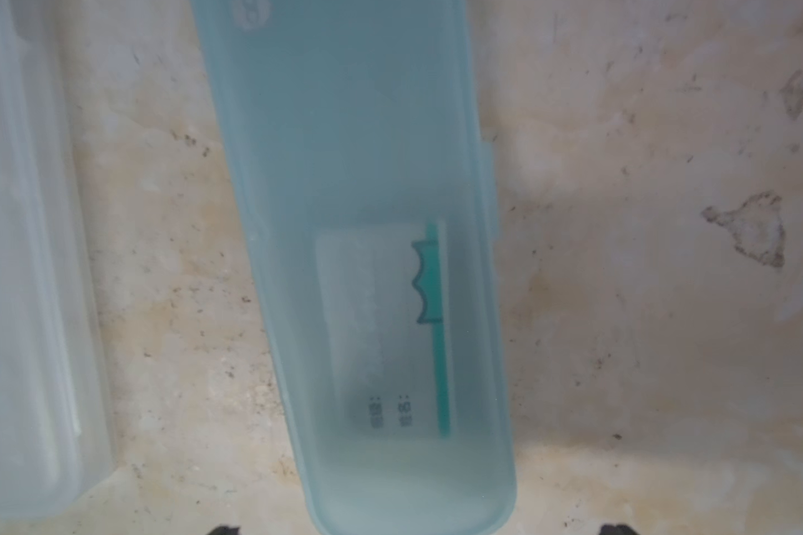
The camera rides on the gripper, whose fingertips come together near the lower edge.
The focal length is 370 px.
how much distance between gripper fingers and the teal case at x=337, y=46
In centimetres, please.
Around 12.6cm.

